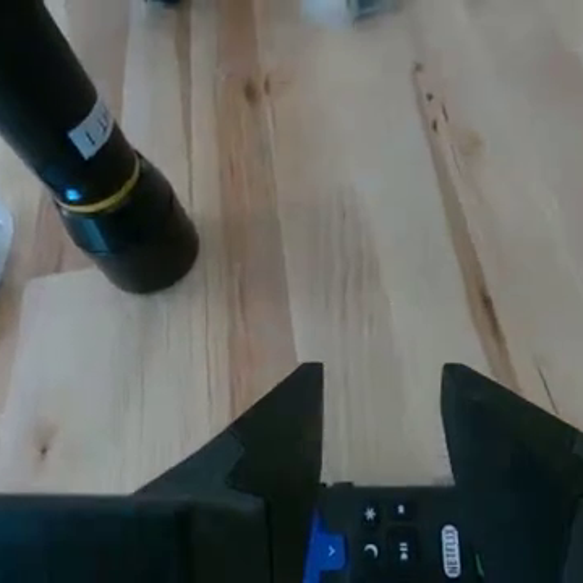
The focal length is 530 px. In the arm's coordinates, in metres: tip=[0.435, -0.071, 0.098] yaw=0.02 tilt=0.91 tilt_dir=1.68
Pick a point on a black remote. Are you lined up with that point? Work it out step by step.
Black remote: at (387, 540)
Going straight down, the gripper lands at: (393, 480)
Offset right in the image ≈ -0.003 m
Offset up in the image ≈ -0.021 m
Image right, in the arm's axes = (cos(yaw), sin(yaw)) = (cos(0.02), sin(0.02)) = (1.000, 0.020)
Image up, in the arm's axes = (-sin(yaw), cos(yaw)) = (-0.020, 1.000)
Move = offset right × image right + offset up × image up = -0.003 × (1.000, 0.020) + (-0.021) × (-0.020, 1.000) = (-0.003, -0.021) m
Goal = tip + move = (0.435, -0.071) + (-0.003, -0.021) = (0.432, -0.092) m
Length of the move = √((-0.003)² + (-0.021)²) = 0.021 m
Lined up (within 0.02 m)? 0.021 ≥ 0.02, so no
